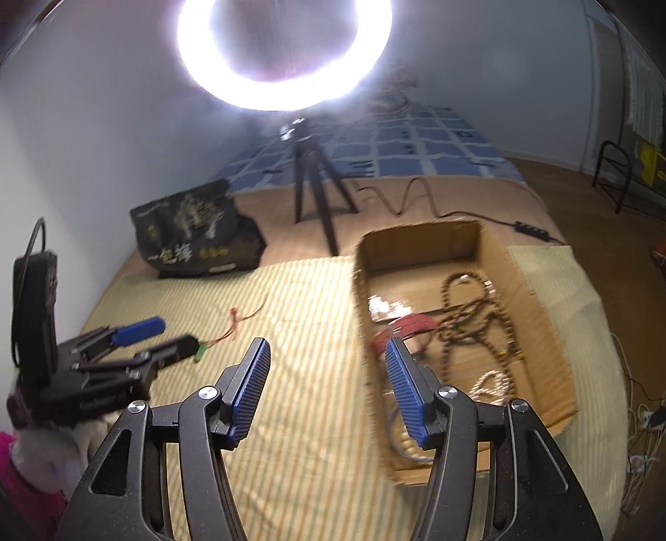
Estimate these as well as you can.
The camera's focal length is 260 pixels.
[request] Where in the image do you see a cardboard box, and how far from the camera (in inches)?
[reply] [537, 316], 7.3 inches
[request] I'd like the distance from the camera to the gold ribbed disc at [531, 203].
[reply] I can't see the gold ribbed disc here.
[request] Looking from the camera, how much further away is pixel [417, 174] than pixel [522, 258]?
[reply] about 9.5 inches
